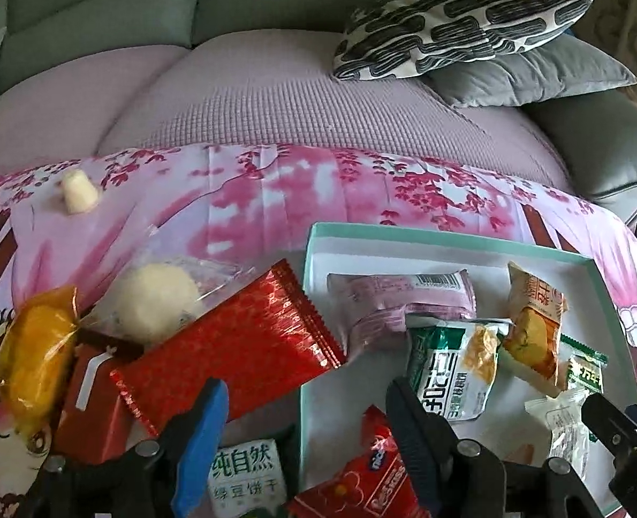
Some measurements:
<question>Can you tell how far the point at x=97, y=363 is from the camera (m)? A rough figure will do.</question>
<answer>It's about 0.16 m away.</answer>
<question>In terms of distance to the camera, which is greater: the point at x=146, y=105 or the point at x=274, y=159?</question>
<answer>The point at x=146, y=105 is deeper.</answer>
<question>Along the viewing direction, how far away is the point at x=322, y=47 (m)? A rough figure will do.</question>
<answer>About 0.52 m.</answer>
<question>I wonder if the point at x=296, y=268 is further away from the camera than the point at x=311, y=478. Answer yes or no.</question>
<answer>yes</answer>
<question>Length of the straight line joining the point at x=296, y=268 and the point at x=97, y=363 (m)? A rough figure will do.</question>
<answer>Close to 0.15 m.</answer>
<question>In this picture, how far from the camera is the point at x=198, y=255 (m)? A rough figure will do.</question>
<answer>I'd say 0.23 m.</answer>
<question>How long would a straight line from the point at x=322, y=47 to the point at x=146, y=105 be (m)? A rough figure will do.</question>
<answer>About 0.32 m apart.</answer>
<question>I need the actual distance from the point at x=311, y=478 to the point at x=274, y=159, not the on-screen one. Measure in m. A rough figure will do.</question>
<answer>Around 0.27 m.</answer>
